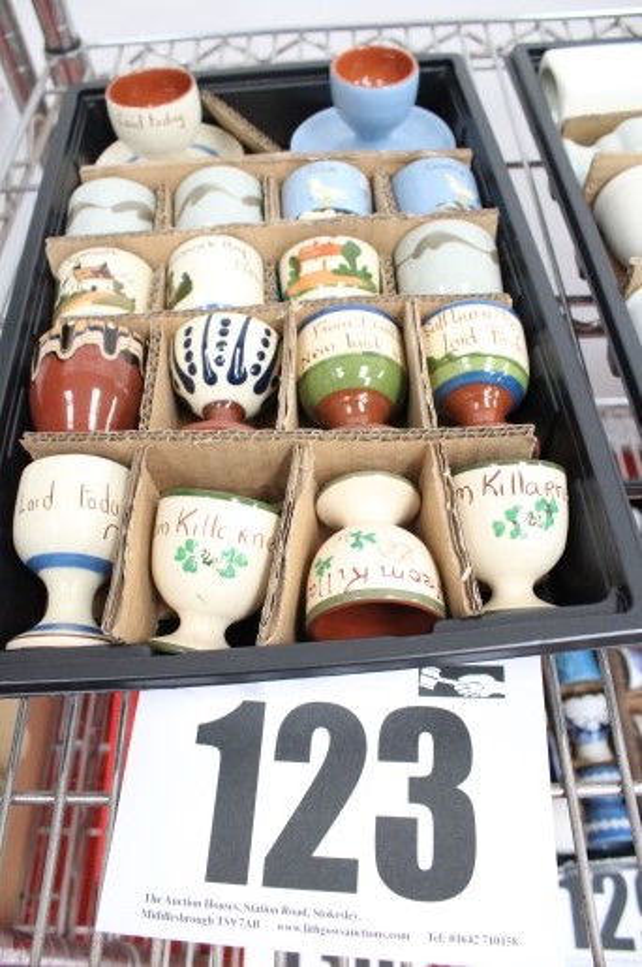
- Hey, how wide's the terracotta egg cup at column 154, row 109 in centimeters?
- 4.8 cm.
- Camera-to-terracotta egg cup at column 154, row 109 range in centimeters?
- 67.6 cm.
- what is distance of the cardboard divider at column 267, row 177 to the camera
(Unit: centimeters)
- 70.3 cm.
